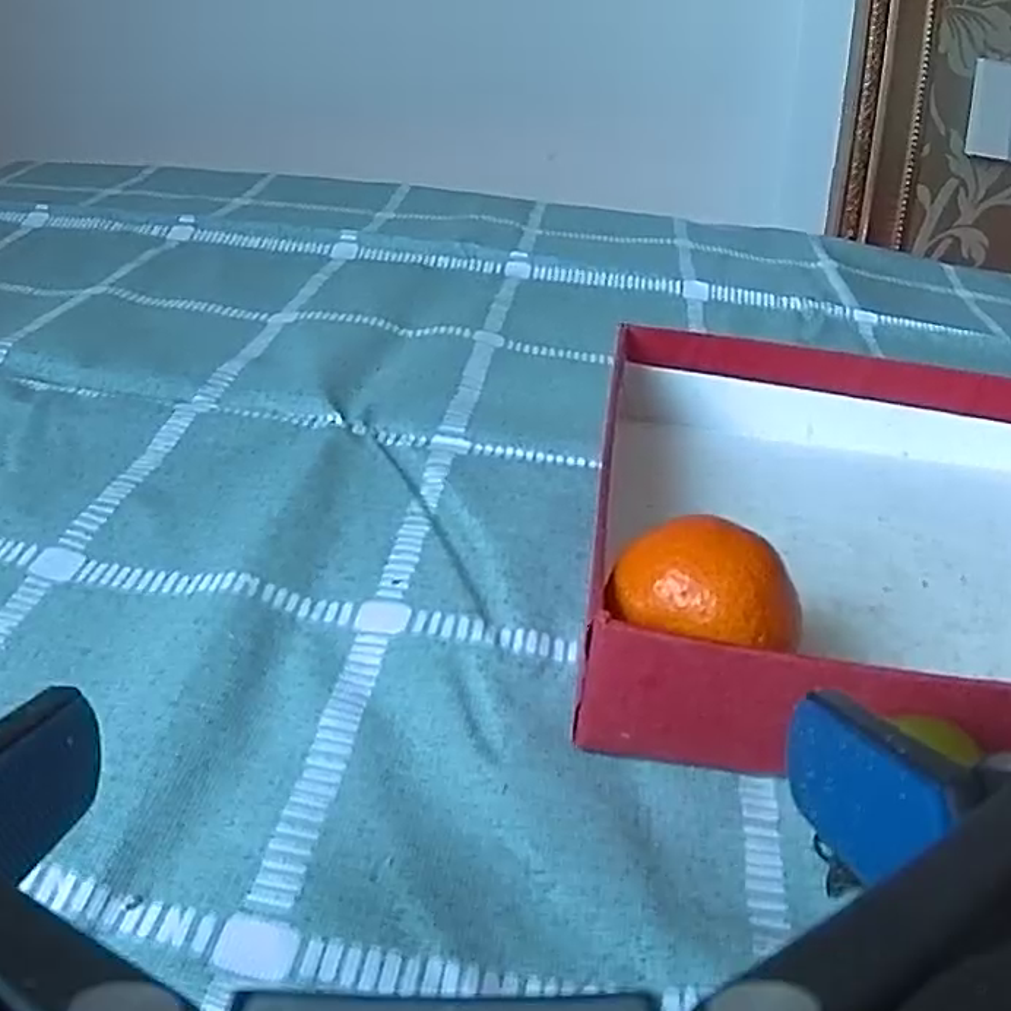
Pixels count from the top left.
Depth relative to the camera, the red box at (994, 547) vs the orange at (702, 573): closer or farther?
Farther.
Taking the red box at (994, 547) as reference, does the orange at (702, 573) lie to the right or left of it in the picture?
Left.
